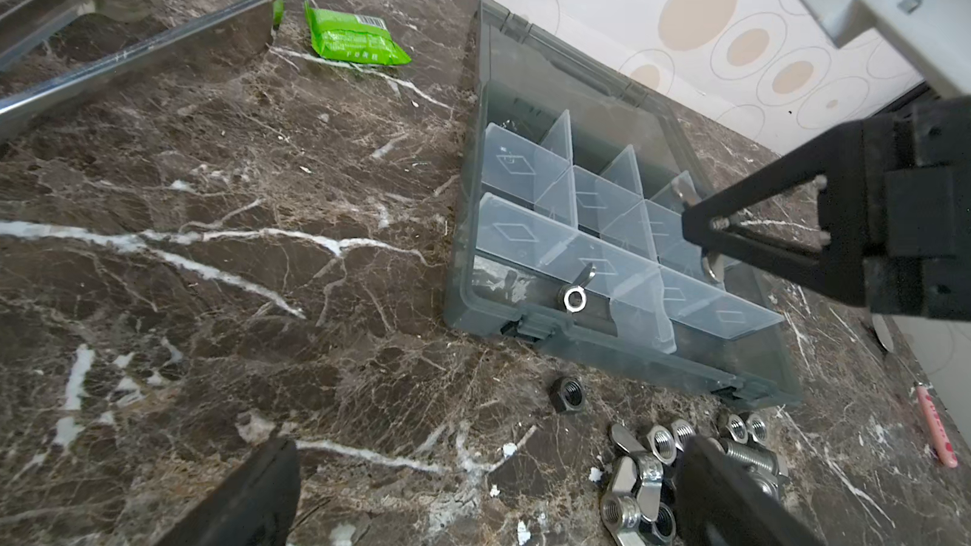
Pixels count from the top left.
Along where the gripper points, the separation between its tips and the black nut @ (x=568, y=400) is 0.14 m.
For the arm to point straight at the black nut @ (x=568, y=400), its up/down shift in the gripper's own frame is 0.14 m down.
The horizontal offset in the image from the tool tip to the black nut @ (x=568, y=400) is 0.06 m to the right.
